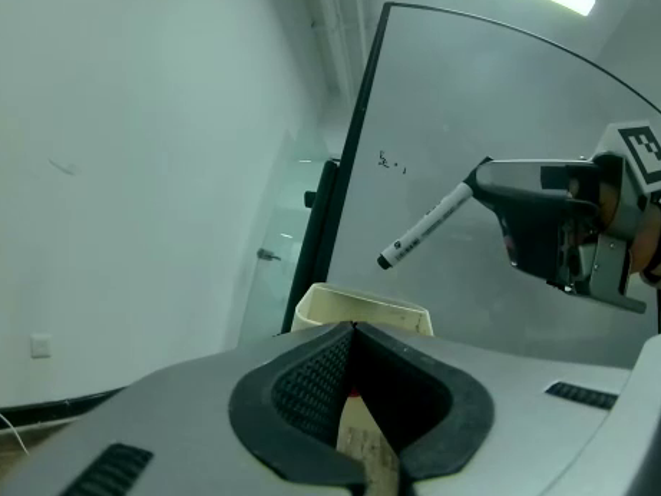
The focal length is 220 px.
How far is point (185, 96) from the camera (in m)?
0.920
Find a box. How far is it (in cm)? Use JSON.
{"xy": [374, 313], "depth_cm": 20.9}
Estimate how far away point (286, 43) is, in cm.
163.5
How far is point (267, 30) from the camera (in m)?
1.364
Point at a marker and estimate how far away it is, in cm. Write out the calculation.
Pixel: (426, 228)
Opposite edges: (380, 266), (469, 186)
Apparent size = sqrt((469 - 380)^2 + (266 - 186)^2) = 120 px
Physical size ≈ 11.1 cm
Distance from the camera = focal length * physical size / apparent size = 220 * 11.1 / 120 = 20.4 cm
